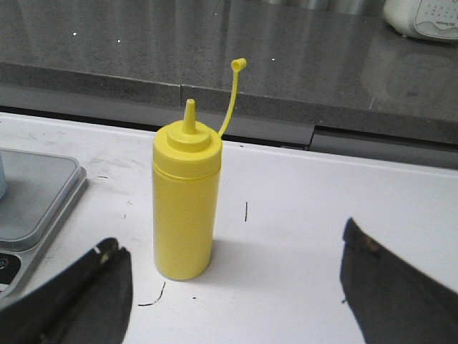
- With respect to the camera, is the scale at column 45, row 184 moved farther or closer when it's brought to the bottle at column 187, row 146?
= closer
- The scale at column 45, row 184 is fixed in place; which horizontal direction should the bottle be shifted to reach it?
= left
